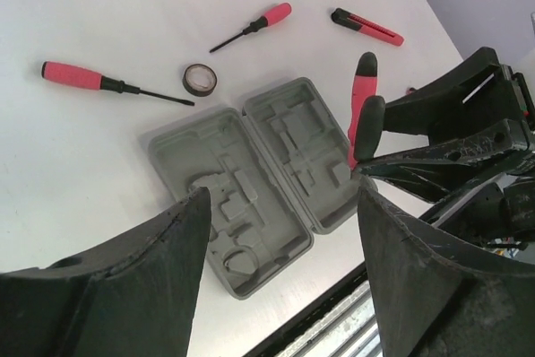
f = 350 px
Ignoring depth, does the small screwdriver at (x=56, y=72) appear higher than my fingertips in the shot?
yes
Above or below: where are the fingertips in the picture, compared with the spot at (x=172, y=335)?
above
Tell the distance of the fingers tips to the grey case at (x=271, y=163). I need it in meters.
0.290 meters
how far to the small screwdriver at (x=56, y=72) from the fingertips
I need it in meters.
0.340 meters
